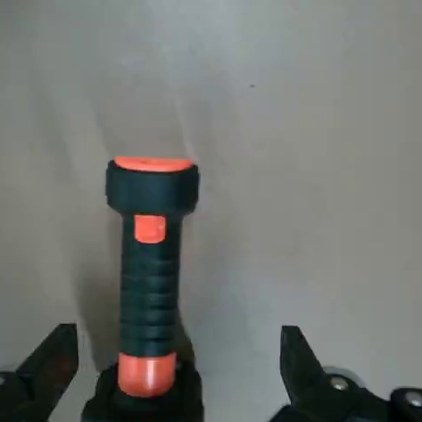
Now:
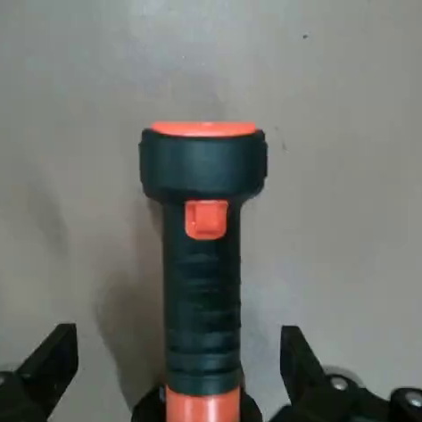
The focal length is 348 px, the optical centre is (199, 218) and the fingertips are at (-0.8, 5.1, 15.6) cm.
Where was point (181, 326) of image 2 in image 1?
[130, 304]
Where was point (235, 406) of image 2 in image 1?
[170, 367]
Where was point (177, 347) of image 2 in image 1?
[126, 320]
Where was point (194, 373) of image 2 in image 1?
[138, 340]
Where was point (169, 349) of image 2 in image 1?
[121, 321]
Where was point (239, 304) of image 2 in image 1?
[177, 291]
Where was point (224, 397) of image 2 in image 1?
[160, 359]
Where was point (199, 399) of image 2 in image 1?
[142, 359]
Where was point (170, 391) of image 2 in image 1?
[122, 353]
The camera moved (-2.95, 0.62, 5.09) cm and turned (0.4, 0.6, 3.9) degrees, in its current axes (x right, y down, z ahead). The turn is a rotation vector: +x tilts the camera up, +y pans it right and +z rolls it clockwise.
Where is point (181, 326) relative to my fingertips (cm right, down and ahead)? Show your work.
Same point in image 1: (130, 304)
Lens distortion: small
With the camera's turn undone = (130, 304) rotated by (-0.4, -0.6, -3.9) degrees = (132, 311)
Shift in x = 132 − 181 = -49 px
Pixels from centre = 132 − 199 = -67 px
Depth = (focal length × move right − pixels from centre × move ahead) ÷ shift = (348 × (-2.95) − (-67) × 5.09) ÷ (-49) = (-1026.6 − (-341.03)) ÷ (-49) = -685.57 ÷ (-49) = 14.0 cm
Right of the camera = (x − centre x) × depth ÷ focal length = (181 − 199) × 14.0 ÷ 348 = -0.7 cm
Down from the camera = (y − centre y) × depth ÷ focal length = (326 − 218) × 14.0 ÷ 348 = 4.3 cm
From the fingertips = (right, down, depth) − fingertips = (-0.7, 4.3, 14.0) − (-0.8, 5.1, 15.6) = (0.1, -0.8, -1.6) cm
If I closed now, would that point be between the fingertips? yes
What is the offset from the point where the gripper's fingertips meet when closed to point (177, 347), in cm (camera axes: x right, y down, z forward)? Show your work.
Same point in image 1: (126, 320)
Lens distortion: small
With the camera's turn undone = (126, 320) rotated by (-0.4, -0.6, -3.9) degrees = (129, 328)
Shift in x = 129 − 177 = -48 px
Pixels from centre = 129 − 199 = -70 px
Depth = (focal length × move right − pixels from centre × move ahead) ÷ shift = (348 × (-2.95) − (-70) × 5.09) ÷ (-48) = (-1026.6 − (-356.3)) ÷ (-48) = -670.3 ÷ (-48) = 14.0 cm
Right of the camera = (x − centre x) × depth ÷ focal length = (177 − 199) × 14.0 ÷ 348 = -0.9 cm
Down from the camera = (y − centre y) × depth ÷ focal length = (347 − 218) × 14.0 ÷ 348 = 5.2 cm
From the fingertips = (right, down, depth) − fingertips = (-0.9, 5.2, 14.0) − (-0.8, 5.1, 15.6) = (-0.1, 0.1, -1.6) cm
If I closed now, would that point be between the fingertips? yes
